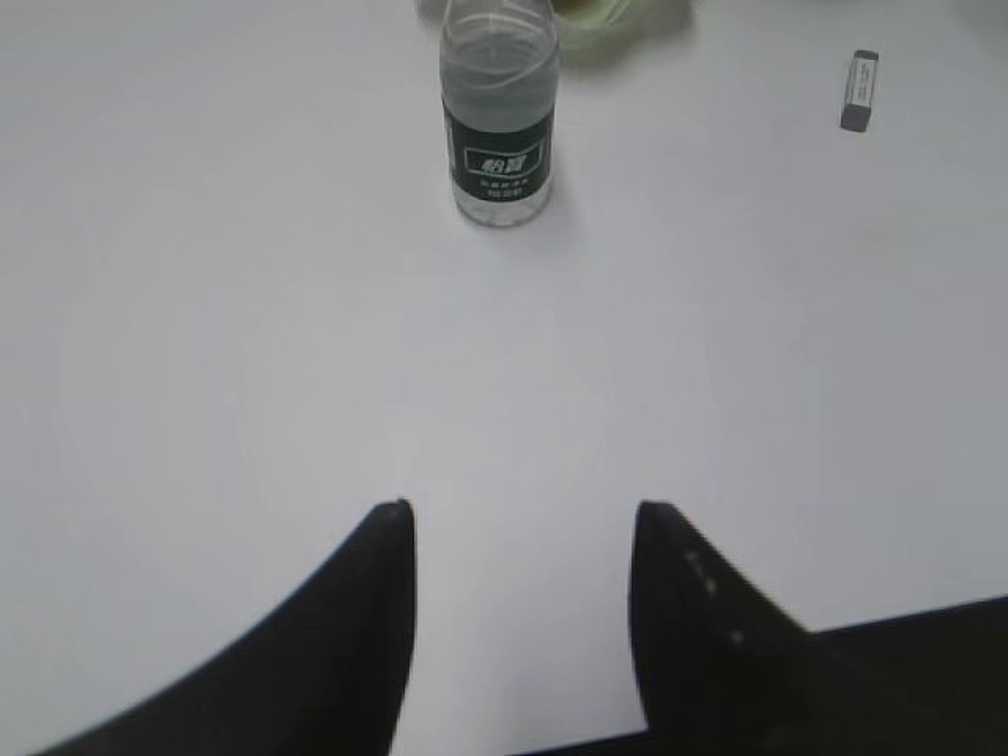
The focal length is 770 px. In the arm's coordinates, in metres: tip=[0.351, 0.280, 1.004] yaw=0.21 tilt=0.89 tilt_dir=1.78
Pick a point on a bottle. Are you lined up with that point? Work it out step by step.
Bottle: at (498, 43)
Spot straight below the gripper: (512, 719)
Error right in the picture: about -0.008 m
Error up in the picture: about 0.271 m
Picture right, in the arm's axes = (cos(yaw), sin(yaw)) = (cos(0.21), sin(0.21)) = (0.978, 0.208)
Picture up, in the arm's axes = (-sin(yaw), cos(yaw)) = (-0.208, 0.978)
Move = error right * picture right + error up * picture up = -0.008 * (0.978, 0.208) + 0.271 * (-0.208, 0.978) = (-0.064, 0.263) m
New position = tip + move = (0.351, 0.280) + (-0.064, 0.263) = (0.287, 0.543) m
Length of the move = sqrt((-0.064)^2 + 0.263^2) = 0.271 m
Lined up (within 0.02 m)? 0.271 >= 0.02, so no
